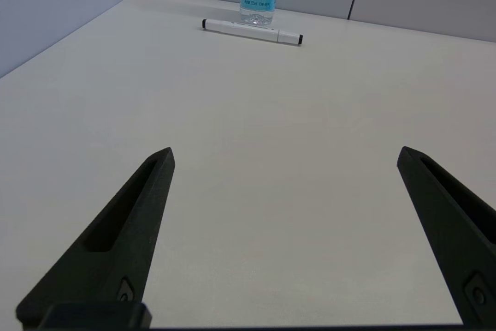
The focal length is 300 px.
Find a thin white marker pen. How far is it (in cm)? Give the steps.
Pixel: (239, 29)
Endpoints: (202, 23), (302, 39)
Span in pixels = sqrt((302 - 202)^2 + (39 - 23)^2) = 101 px
True span ≈ 15.3 cm
Distance from the camera = focal length * true span / span in pixels = 300 * 15.3 / 101 = 45.4 cm
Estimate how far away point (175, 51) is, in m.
0.39
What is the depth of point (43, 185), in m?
0.21
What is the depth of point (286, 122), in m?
0.30
